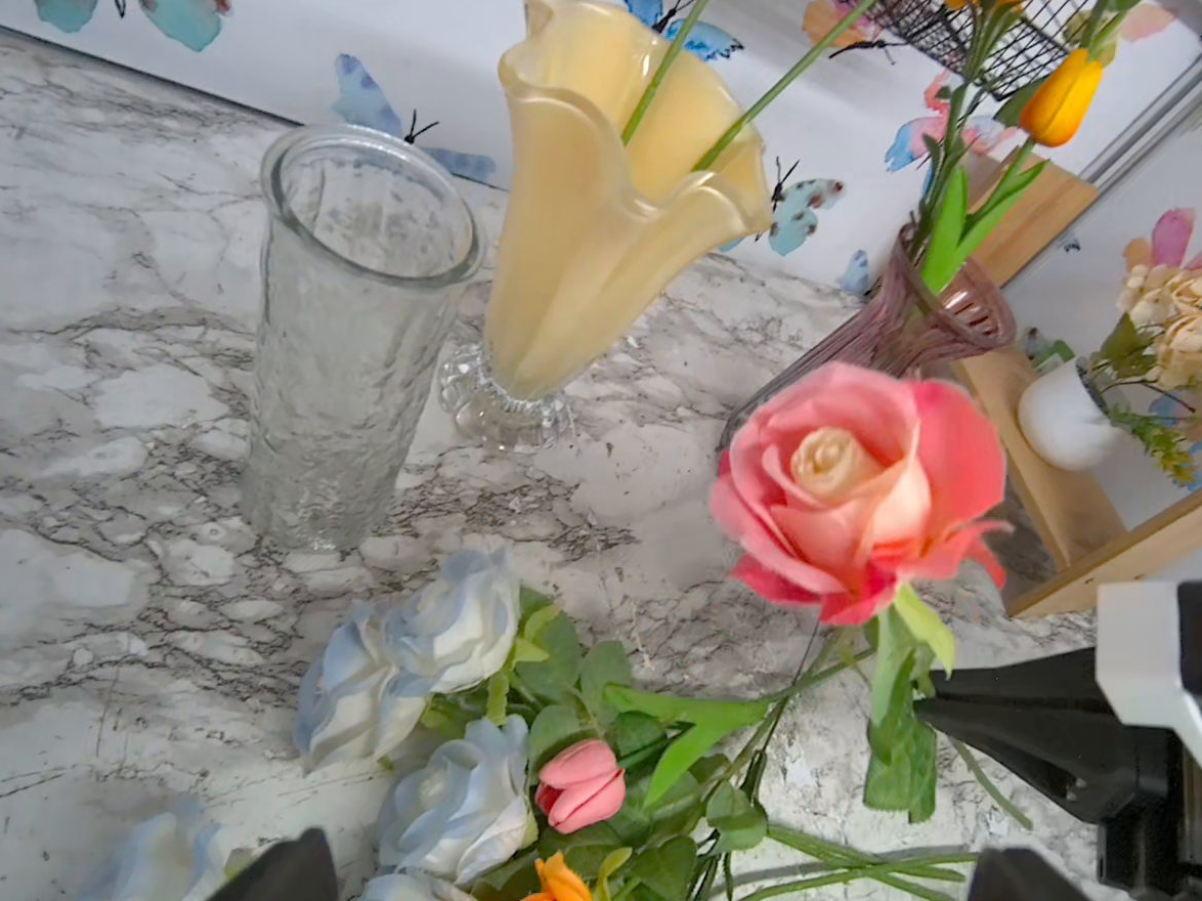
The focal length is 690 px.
Pushing it toward the image centre, which direction does the pink rose seen at (861, 468) go: right or left?
Left.
Cutting the print down the middle and keeping only the right piece, would you still have most of the pink rose seen at (861, 468)?
Yes.
